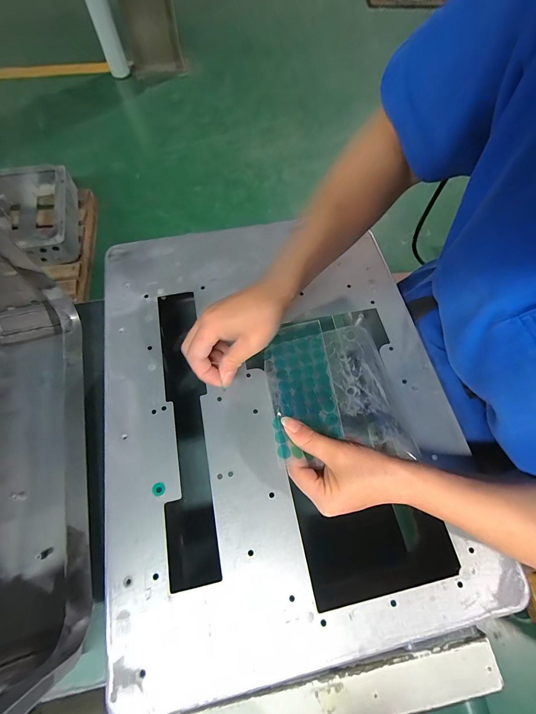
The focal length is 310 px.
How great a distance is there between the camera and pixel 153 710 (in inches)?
8.79

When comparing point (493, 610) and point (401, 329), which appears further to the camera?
point (401, 329)

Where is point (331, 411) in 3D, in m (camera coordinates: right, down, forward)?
(0.058, 0.050, 0.281)

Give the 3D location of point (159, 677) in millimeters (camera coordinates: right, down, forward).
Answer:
(-82, 242, 230)

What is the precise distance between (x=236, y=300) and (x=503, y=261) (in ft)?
0.629

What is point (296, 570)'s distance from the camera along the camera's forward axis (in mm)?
259

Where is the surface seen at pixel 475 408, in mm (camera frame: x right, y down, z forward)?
(218, 54, 320)

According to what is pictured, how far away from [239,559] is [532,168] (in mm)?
347

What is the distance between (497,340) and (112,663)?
370mm

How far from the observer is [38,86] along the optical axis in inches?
78.74

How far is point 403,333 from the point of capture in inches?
13.89

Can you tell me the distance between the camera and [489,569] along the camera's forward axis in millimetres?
259

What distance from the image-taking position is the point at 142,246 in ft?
1.309

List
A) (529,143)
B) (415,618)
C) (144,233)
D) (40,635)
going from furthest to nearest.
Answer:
1. (144,233)
2. (40,635)
3. (415,618)
4. (529,143)

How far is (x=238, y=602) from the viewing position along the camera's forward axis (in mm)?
250

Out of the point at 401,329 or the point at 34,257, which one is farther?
the point at 34,257

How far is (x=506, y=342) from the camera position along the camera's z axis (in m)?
0.206

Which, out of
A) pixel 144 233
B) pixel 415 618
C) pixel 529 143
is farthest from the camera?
pixel 144 233

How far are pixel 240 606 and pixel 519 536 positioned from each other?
0.218 meters

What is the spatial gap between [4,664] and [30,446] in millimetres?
234

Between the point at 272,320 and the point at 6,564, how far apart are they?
43.3 cm

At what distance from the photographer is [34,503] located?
15.79 inches

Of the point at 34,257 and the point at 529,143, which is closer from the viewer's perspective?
the point at 529,143
